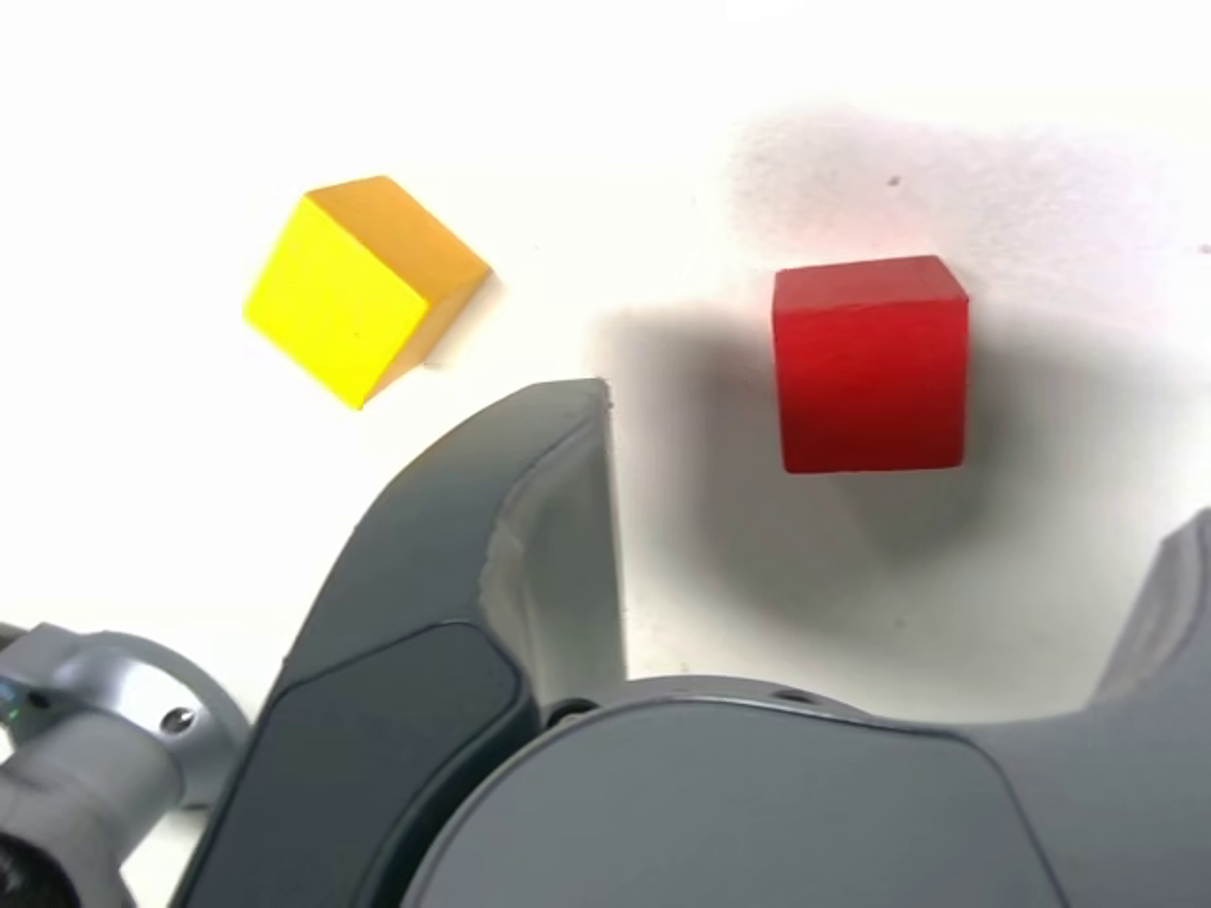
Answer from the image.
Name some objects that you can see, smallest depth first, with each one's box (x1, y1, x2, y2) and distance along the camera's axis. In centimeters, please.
- red cube: [774, 255, 969, 473]; 15.9 cm
- yellow cube: [246, 176, 490, 409]; 17.9 cm

